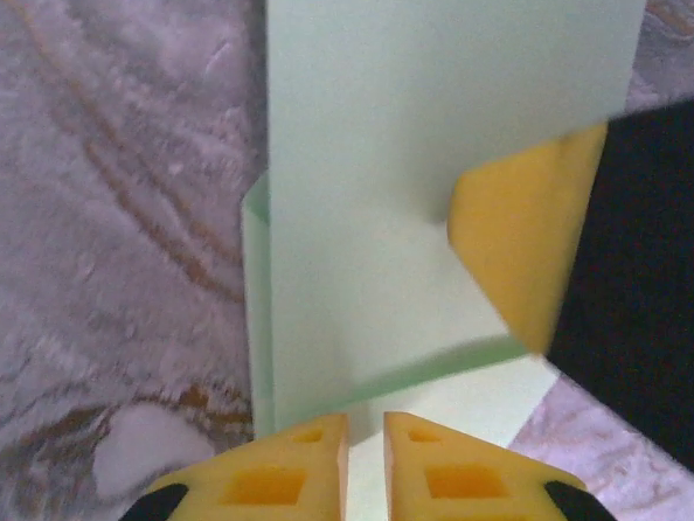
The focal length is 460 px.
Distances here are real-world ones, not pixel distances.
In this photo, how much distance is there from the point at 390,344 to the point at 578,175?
0.181ft

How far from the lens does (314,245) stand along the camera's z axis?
0.092 m

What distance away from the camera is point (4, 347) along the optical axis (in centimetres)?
7.5

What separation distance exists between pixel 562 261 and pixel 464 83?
5.1 centimetres

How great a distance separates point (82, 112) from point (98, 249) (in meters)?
0.022

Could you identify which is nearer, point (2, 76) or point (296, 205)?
point (2, 76)

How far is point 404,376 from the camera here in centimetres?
10.5

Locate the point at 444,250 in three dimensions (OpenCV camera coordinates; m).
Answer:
(0.022, -0.002, 0.103)

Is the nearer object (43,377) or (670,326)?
(670,326)

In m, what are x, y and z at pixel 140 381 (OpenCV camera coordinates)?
(-0.038, 0.022, 0.085)

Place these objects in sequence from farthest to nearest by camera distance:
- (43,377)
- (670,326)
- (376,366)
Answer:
(376,366) → (43,377) → (670,326)

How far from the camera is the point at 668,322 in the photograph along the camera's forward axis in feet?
0.180

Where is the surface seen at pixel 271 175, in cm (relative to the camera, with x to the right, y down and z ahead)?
(-1.4, -1.6, 8.6)

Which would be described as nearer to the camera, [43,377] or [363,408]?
[43,377]

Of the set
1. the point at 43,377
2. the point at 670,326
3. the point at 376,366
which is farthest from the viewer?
the point at 376,366

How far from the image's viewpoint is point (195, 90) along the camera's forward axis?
0.255 feet

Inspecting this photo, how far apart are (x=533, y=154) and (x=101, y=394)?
0.084 metres

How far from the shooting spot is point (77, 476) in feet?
0.276

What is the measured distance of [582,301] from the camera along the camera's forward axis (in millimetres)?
63

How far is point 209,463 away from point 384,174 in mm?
62

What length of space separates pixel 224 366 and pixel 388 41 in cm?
7.1

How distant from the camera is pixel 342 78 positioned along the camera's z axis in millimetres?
87

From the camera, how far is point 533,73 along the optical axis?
10.5 cm
